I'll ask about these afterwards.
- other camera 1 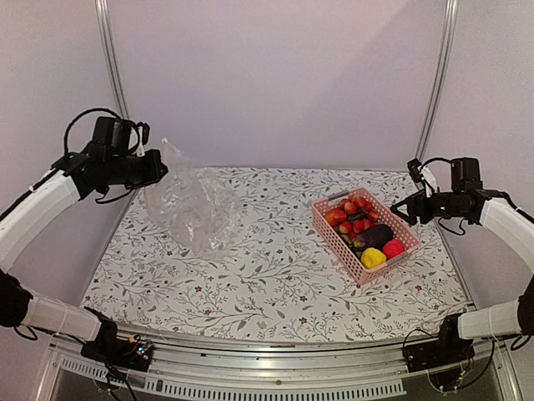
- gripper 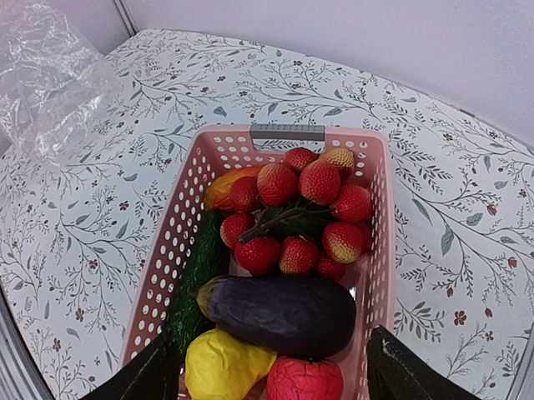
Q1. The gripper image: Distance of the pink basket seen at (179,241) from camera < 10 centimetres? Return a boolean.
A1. False

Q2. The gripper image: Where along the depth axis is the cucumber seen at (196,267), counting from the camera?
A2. Approximately 27.0 centimetres.

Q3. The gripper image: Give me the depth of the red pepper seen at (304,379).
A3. Approximately 18.3 centimetres.

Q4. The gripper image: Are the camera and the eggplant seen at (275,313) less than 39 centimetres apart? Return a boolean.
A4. True

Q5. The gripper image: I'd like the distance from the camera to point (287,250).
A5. Approximately 24.2 centimetres.

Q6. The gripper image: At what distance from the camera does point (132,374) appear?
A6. Approximately 6.2 centimetres.

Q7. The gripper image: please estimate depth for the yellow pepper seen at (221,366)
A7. Approximately 19.4 centimetres.

